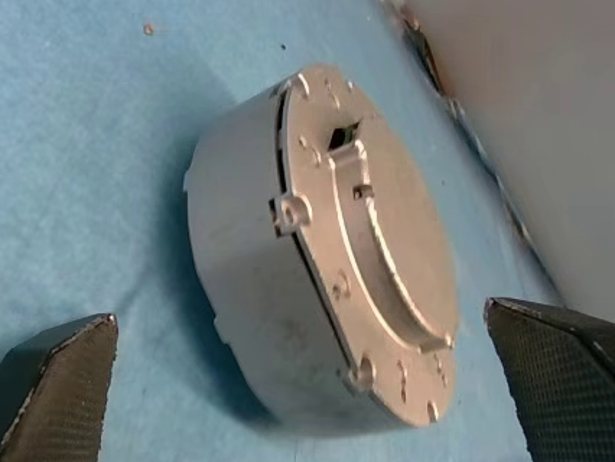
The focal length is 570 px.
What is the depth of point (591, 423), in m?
0.07
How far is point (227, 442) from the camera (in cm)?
13.7
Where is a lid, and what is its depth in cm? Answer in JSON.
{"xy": [370, 244], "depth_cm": 12.8}
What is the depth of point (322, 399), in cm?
12.4
